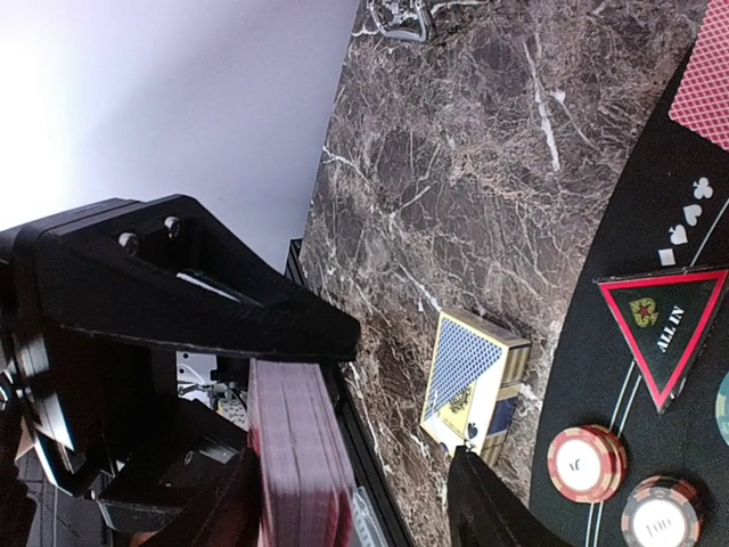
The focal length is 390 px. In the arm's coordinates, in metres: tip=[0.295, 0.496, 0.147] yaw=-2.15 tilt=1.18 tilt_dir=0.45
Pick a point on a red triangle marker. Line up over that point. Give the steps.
Red triangle marker: at (664, 312)
Going straight down, the gripper lands at: (611, 390)
Offset right in the image ≈ 0.030 m
Offset up in the image ≈ 0.038 m
Image right, in the arm's axes = (cos(yaw), sin(yaw)) = (cos(-2.15), sin(-2.15)) = (-0.547, -0.837)
Image up, in the arm's axes = (-sin(yaw), cos(yaw)) = (0.837, -0.547)
Move = offset right × image right + offset up × image up = 0.030 × (-0.547, -0.837) + 0.038 × (0.837, -0.547) = (0.015, -0.046) m
Target = tip + move = (0.295, 0.496) + (0.015, -0.046) = (0.310, 0.450) m
Distance to move = √(0.015² + (-0.046)²) = 0.048 m
Lined up already (within 0.02 m)? 0.048 ≥ 0.02, so no
